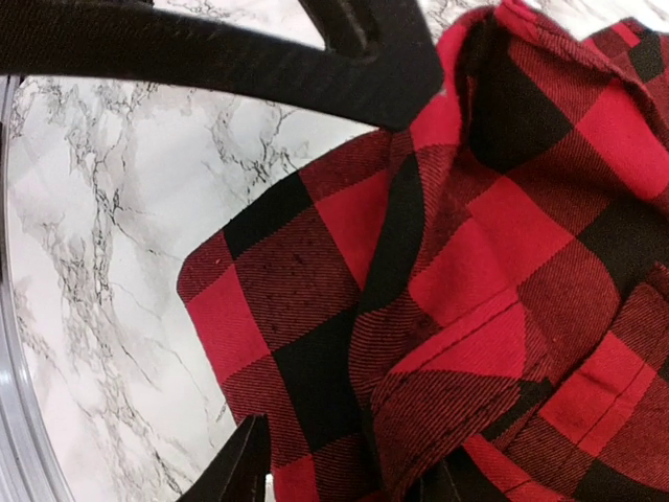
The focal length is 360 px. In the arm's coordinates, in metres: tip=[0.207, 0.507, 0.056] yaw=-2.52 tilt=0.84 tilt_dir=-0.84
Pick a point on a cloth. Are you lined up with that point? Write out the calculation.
Cloth: pixel (444, 293)
Going straight down, the gripper lands at: (335, 425)
Error right in the picture ≈ 0.031 m
Error up in the picture ≈ 0.035 m
Picture right, in the arm's axes = (cos(yaw), sin(yaw)) = (cos(-2.52), sin(-2.52)) = (-0.813, -0.582)
Picture up, in the arm's axes = (-sin(yaw), cos(yaw)) = (0.582, -0.813)
Move = error right * picture right + error up * picture up = 0.031 * (-0.813, -0.582) + 0.035 * (0.582, -0.813) = (-0.005, -0.046) m
New position = tip + move = (0.207, 0.507) + (-0.005, -0.046) = (0.202, 0.461) m
Length of the move = sqrt((-0.005)^2 + (-0.046)^2) = 0.046 m
Lined up (within 0.02 m)? 0.046 >= 0.02, so no
